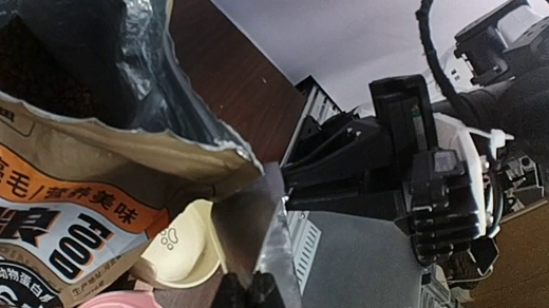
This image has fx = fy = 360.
Relative to the gripper, the bag at pixel (23,158) is on the left.
The approach depth from the fingertips to the bag at pixel (23,158) is about 35 mm.
Per the wrist feed, pointing the jaws at the bag at pixel (23,158) needs a move up.
